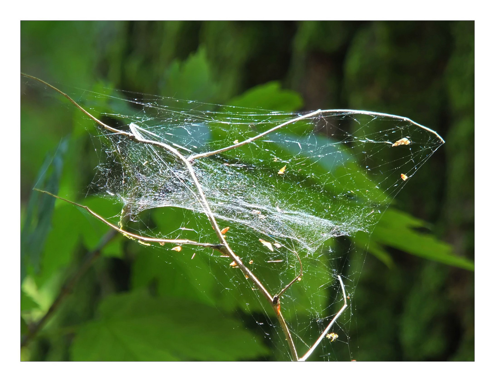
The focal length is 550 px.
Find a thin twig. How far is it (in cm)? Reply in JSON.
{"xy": [133, 234], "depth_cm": 22.0}
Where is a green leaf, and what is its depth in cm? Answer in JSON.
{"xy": [163, 333], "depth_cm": 30.0}
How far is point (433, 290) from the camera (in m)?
0.351
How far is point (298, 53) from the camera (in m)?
0.393
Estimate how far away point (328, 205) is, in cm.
28.5
